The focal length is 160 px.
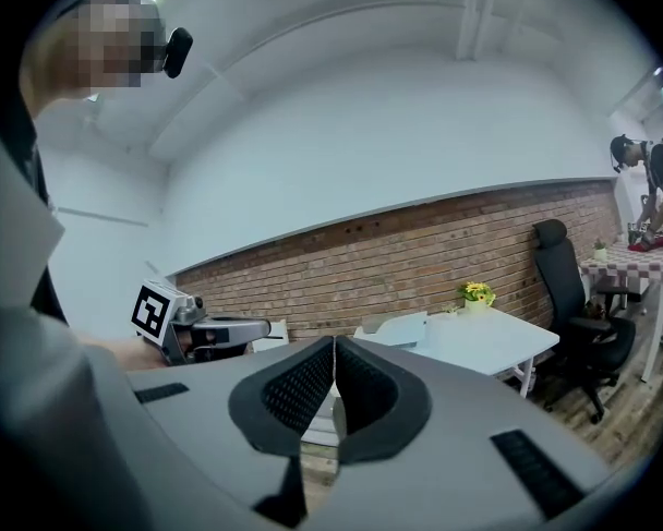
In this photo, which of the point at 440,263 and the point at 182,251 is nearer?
the point at 440,263

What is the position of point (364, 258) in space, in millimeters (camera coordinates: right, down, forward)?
(206, -40, 1004)

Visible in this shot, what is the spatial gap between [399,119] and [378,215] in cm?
66.7

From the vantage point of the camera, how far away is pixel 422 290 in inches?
35.38

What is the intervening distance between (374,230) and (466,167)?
0.678m

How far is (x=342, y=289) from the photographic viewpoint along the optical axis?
3.420ft

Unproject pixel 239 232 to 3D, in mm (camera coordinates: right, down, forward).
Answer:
(-690, -240, 1128)

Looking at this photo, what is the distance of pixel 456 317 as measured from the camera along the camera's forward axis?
71.2 cm

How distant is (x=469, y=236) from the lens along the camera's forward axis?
0.810 m

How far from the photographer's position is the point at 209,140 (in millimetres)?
1338

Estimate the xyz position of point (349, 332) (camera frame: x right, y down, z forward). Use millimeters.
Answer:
(115, 432, 1024)

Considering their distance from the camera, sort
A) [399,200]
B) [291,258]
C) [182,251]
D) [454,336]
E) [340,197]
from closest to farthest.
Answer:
[454,336], [399,200], [340,197], [291,258], [182,251]

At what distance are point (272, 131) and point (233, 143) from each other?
0.463m

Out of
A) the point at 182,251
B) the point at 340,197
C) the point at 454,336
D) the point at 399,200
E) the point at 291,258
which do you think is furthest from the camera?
the point at 182,251

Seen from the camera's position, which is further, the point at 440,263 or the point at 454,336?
the point at 440,263

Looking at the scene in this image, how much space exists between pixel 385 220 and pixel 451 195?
424 millimetres

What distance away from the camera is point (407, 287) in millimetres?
926

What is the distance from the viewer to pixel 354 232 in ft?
3.355

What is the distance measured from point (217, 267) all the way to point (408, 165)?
1744 mm

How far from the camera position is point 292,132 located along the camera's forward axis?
1005 millimetres

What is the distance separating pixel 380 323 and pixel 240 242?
3.561ft

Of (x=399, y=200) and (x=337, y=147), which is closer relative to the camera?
(x=399, y=200)

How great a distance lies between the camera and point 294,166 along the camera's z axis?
0.993m
